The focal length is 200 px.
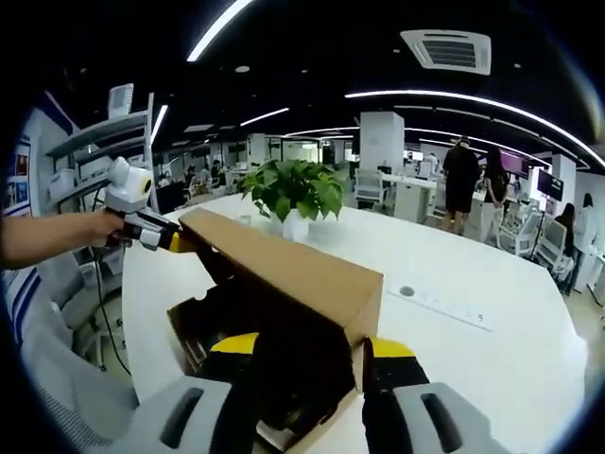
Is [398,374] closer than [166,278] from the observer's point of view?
Yes

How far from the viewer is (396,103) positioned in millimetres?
3929

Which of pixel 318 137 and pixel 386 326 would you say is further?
pixel 318 137

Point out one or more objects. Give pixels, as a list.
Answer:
- round cable port [407,290]

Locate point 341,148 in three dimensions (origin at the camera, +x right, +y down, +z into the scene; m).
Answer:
(0.940, -2.852, 5.550)

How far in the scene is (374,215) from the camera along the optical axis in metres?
1.065

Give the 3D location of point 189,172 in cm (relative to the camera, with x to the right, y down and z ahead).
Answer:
(-362.4, -210.7, 492.7)

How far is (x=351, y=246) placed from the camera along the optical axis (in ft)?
2.288

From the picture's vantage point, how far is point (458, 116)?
3.525 m

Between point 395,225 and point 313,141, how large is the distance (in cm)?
563.9

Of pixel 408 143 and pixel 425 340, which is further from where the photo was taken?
pixel 408 143

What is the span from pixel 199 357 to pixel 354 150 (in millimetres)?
6085

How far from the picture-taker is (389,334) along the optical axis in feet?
1.106

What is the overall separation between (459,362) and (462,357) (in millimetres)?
14

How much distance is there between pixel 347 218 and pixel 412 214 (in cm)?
232.2

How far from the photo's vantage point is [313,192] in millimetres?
644

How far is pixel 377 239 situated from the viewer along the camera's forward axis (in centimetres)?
74.8

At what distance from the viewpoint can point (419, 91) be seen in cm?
251.5
